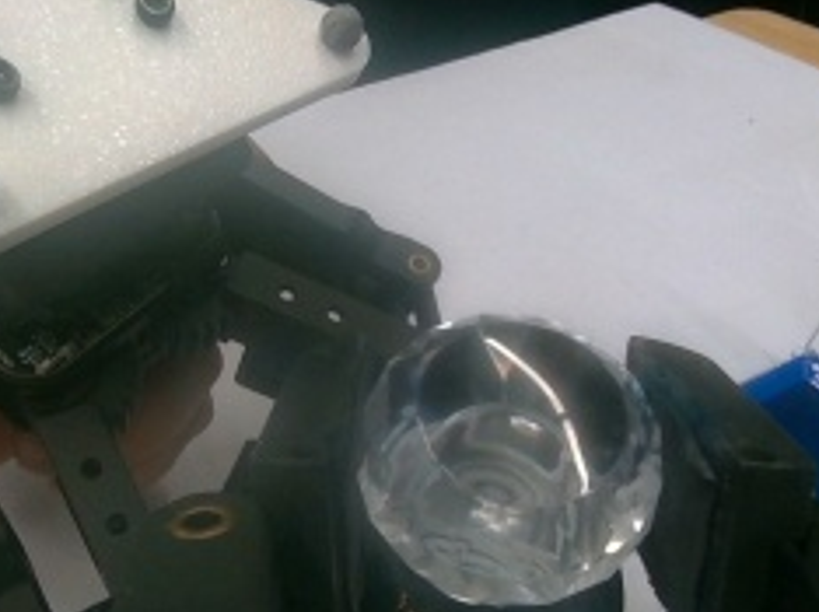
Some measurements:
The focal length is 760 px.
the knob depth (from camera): 8.5 centimetres
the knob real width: 3.4 centimetres
